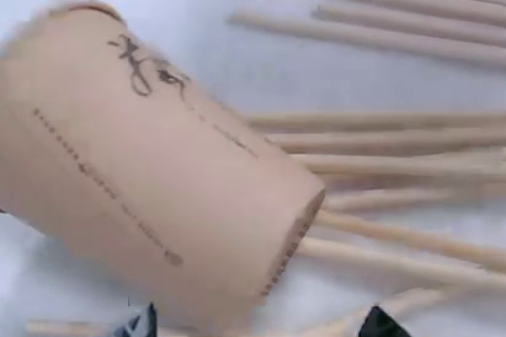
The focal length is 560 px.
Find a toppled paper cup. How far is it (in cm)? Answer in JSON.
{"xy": [139, 199], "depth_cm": 12.1}
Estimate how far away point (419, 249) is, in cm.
16.1
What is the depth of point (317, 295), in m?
0.165
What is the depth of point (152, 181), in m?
0.120
